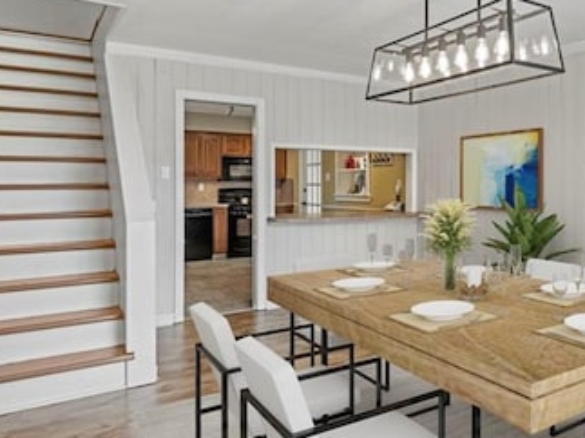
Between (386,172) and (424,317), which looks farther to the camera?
(386,172)

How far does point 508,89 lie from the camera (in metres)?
5.05

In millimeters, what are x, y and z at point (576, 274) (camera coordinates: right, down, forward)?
(1356, 270, 2502)

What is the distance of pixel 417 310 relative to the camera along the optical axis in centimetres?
210

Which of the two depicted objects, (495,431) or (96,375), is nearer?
(495,431)

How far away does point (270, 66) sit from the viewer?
18.3ft

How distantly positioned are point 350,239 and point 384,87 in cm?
344

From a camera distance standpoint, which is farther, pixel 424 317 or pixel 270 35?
pixel 270 35

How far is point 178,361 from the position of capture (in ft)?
14.1

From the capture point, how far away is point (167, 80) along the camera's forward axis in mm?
5304

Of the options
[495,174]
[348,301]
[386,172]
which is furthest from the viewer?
[386,172]

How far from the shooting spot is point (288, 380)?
62.5 inches

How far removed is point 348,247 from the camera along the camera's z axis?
612 centimetres

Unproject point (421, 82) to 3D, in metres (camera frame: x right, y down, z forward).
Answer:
(0.62, -0.66, 2.62)

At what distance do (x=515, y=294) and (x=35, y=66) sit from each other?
478 cm

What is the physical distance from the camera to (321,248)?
602 centimetres

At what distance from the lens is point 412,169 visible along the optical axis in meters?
6.44

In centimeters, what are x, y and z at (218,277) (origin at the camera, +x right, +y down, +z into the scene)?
(-88, 74, 761)

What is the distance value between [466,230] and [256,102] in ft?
11.7

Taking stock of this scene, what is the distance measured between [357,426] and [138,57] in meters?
4.13

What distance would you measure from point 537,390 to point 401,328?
2.08 feet

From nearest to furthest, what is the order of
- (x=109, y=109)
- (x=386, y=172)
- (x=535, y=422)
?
(x=535, y=422)
(x=109, y=109)
(x=386, y=172)

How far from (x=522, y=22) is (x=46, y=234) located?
3597mm
